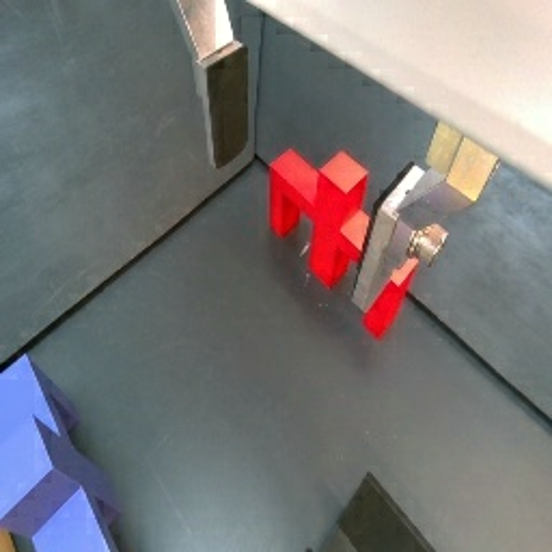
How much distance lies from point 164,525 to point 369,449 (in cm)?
16.7

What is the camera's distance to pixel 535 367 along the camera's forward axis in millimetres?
287

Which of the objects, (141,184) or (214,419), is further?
(141,184)

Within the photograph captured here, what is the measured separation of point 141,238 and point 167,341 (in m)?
0.096

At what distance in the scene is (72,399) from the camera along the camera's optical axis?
298 mm

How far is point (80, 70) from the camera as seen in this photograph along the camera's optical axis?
1.074 ft

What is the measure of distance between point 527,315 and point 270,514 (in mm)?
250

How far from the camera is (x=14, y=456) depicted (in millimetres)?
179

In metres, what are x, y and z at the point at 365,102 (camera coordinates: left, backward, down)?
(-0.101, -0.354, -0.139)

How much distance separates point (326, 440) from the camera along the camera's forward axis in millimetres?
282

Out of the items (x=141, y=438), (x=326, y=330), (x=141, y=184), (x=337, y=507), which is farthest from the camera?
(x=141, y=184)

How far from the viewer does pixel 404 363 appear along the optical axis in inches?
12.37

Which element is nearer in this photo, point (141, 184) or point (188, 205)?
point (141, 184)

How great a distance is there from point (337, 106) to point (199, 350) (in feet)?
0.811

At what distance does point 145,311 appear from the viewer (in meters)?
0.340

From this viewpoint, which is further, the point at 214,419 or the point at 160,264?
the point at 160,264

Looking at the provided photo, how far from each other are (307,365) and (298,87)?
24.9 cm

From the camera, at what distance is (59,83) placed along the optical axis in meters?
0.318

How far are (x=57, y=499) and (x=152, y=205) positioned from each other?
235 millimetres

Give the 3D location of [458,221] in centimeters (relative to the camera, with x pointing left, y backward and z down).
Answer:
(-17.8, -31.6, -4.1)

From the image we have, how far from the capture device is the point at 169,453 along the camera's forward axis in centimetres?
27.7

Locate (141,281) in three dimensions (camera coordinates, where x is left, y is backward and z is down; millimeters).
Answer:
(136, -356, 2)

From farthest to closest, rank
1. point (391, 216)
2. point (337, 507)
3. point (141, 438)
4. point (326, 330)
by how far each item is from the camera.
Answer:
point (326, 330) > point (141, 438) > point (337, 507) > point (391, 216)
